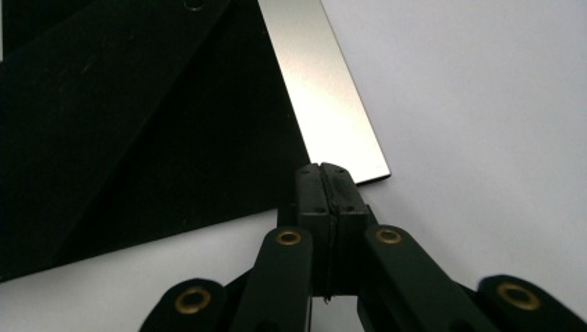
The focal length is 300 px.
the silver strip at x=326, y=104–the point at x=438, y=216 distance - 6.3 centimetres
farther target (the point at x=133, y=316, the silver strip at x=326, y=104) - the silver strip at x=326, y=104
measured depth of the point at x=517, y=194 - 12.4 centimetres
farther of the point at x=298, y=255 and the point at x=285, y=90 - the point at x=285, y=90
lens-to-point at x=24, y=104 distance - 11.2 centimetres
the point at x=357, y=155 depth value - 12.1 centimetres
